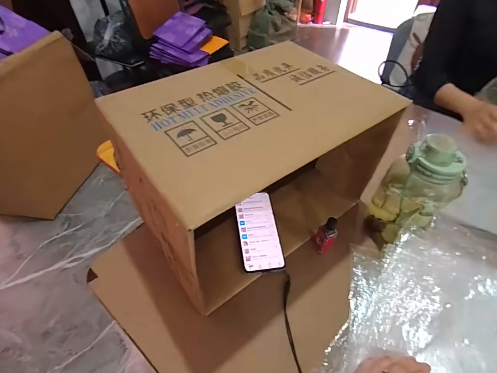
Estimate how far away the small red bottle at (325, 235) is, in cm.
49.1
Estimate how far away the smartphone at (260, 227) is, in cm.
51.1
